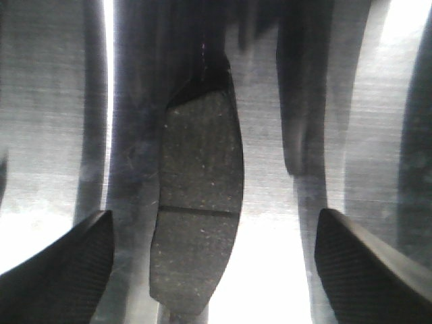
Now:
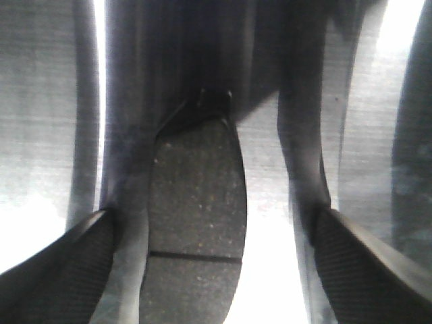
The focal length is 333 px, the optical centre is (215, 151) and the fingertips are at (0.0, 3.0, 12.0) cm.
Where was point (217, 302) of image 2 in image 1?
[217, 252]
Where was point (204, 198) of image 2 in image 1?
[207, 159]
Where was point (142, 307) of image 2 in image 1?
[153, 257]
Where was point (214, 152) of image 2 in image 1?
[215, 118]
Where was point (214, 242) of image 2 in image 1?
[215, 198]
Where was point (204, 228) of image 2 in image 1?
[206, 186]
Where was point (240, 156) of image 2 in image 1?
[237, 124]
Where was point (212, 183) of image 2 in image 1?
[213, 146]
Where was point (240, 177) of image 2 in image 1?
[237, 141]
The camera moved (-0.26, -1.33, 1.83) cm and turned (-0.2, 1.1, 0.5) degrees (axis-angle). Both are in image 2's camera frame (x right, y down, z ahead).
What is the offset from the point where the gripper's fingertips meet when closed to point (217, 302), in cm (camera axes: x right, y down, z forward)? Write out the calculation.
Match in image 1: (217, 252)
Lens distortion: small
Corrected for the turn = (217, 252) rotated by (0.2, -1.1, -0.5) degrees = (211, 251)
Shift in y = 251 − 302 = -51 px
Pixels from centre = 251 − 151 = 100 px
Depth = (focal length × move down − pixels from centre × move ahead) / shift = (333 × (-1.33) − 100 × 1.83) / (-51) = (-442.89 − 183) / (-51) = -625.89 / (-51) = 12.3 cm
Right of the camera = (x − centre x) × depth / focal length = (217 − 215) × 12.3 / 333 = 0.1 cm
Down from the camera = (y − centre y) × depth / focal length = (302 − 151) × 12.3 / 333 = 5.6 cm
Offset = (right, down, depth) − fingertips = (0.1, 5.6, 12.3) − (0.0, 3.0, 12.0) = (0.1, 2.6, 0.3) cm
Would the fingertips close on that exact spot? no
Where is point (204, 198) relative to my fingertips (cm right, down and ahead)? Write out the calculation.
Match in image 1: (207, 159)
Lens distortion: small
Corrected for the turn = (207, 159) rotated by (0.2, -1.1, -0.5) degrees = (201, 158)
Shift in y = 158 − 198 = -40 px
Pixels from centre = 158 − 151 = 7 px
Depth = (focal length × move down − pixels from centre × move ahead) / shift = (333 × (-1.33) − 7 × 1.83) / (-40) = (-442.89 − 12.81) / (-40) = -455.7 / (-40) = 11.4 cm
Right of the camera = (x − centre x) × depth / focal length = (204 − 215) × 11.4 / 333 = -0.4 cm
Down from the camera = (y − centre y) × depth / focal length = (198 − 151) × 11.4 / 333 = 1.6 cm
Offset = (right, down, depth) − fingertips = (-0.4, 1.6, 11.4) − (0.0, 3.0, 12.0) = (-0.4, -1.4, -0.6) cm
Would the fingertips close on that exact spot? maybe
